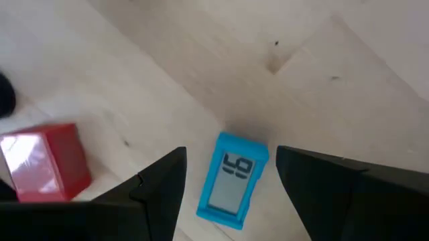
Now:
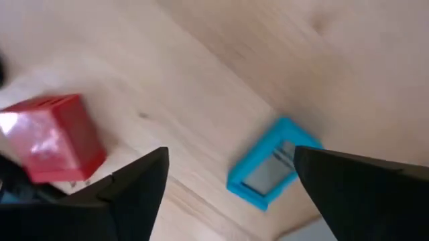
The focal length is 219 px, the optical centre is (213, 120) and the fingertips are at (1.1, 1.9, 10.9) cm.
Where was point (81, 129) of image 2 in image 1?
[70, 154]
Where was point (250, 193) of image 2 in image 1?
[221, 215]
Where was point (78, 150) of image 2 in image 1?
[63, 173]
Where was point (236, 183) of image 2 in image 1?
[203, 206]
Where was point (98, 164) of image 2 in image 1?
[82, 187]
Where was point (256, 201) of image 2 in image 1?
[229, 222]
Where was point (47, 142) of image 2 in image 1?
[37, 164]
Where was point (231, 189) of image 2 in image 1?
[201, 215]
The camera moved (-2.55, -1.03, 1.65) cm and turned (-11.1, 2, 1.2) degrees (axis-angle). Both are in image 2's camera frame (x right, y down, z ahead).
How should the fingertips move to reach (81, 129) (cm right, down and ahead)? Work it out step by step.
Same point in image 1: (70, 154)
Lens distortion: small
Corrected for the turn = (70, 154) rotated by (11.1, -2, -1.2) degrees = (61, 115)
Shift in x = 61 - 81 = -20 px
Pixels from centre = 61 - 213 = -152 px
Depth = (focal length * move right - pixels from centre * move ahead) / shift = (219 * (-2.55) - (-152) * 1.65) / (-20) = (-558.45 - (-250.8)) / (-20) = -307.65 / (-20) = 15.4 cm
Right of the camera = (x - centre x) * depth / focal length = (81 - 213) * 15.4 / 219 = -9.3 cm
Down from the camera = (y - centre y) * depth / focal length = (129 - 120) * 15.4 / 219 = 0.6 cm
From the fingertips = (right, down, depth) - fingertips = (-9.3, 0.6, 15.4) - (1.1, 1.9, 10.9) = (-10.4, -1.3, 4.5) cm
If I closed now, would that point be between the fingertips? no
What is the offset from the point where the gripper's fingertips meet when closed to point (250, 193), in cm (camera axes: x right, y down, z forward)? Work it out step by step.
Same point in image 1: (221, 215)
Lens distortion: small
Corrected for the turn = (221, 215) rotated by (11.1, -2, -1.2) degrees = (215, 168)
Shift in x = 215 - 250 = -35 px
Pixels from centre = 215 - 213 = 2 px
Depth = (focal length * move right - pixels from centre * move ahead) / shift = (219 * (-2.55) - 2 * 1.65) / (-35) = (-558.45 - 3.3) / (-35) = -561.75 / (-35) = 16.1 cm
Right of the camera = (x - centre x) * depth / focal length = (250 - 213) * 16.1 / 219 = 2.7 cm
Down from the camera = (y - centre y) * depth / focal length = (193 - 120) * 16.1 / 219 = 5.4 cm
From the fingertips = (right, down, depth) - fingertips = (2.7, 5.4, 16.1) - (1.1, 1.9, 10.9) = (1.6, 3.5, 5.2) cm
If I closed now, would that point be between the fingertips? no
